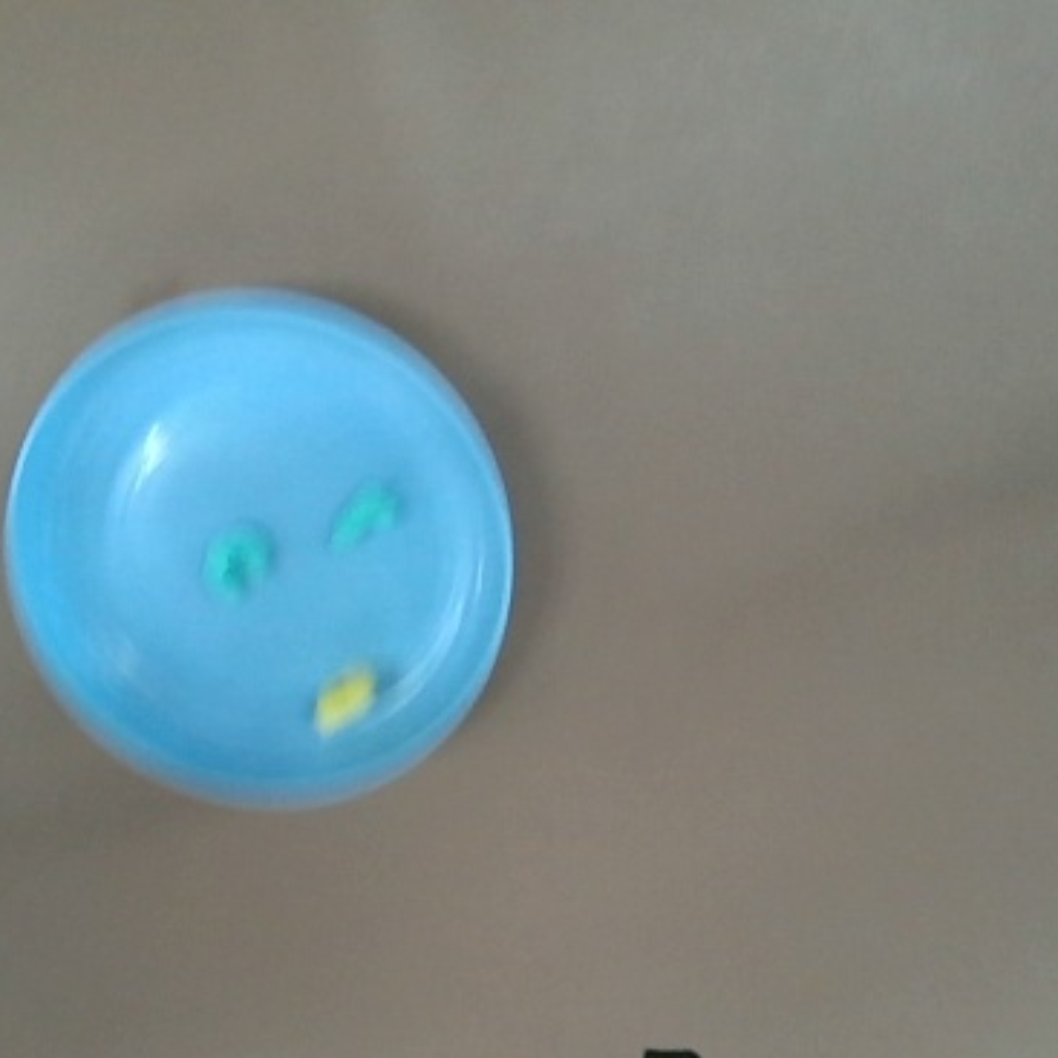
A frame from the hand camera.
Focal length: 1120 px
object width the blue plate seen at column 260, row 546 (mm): 197
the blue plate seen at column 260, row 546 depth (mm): 446
